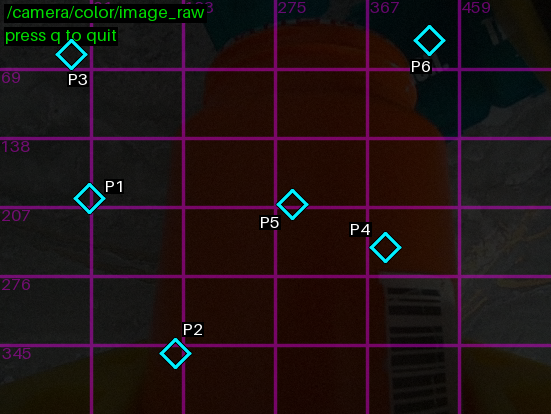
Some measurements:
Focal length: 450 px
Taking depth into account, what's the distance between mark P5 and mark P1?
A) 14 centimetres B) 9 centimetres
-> B
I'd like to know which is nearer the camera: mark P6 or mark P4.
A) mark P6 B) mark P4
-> B
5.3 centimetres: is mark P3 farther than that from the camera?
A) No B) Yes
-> B
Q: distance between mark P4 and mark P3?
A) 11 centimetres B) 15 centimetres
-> A
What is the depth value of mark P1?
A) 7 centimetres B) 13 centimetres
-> B
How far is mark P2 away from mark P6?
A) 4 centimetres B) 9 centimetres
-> B
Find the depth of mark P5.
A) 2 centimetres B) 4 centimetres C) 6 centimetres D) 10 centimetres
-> C
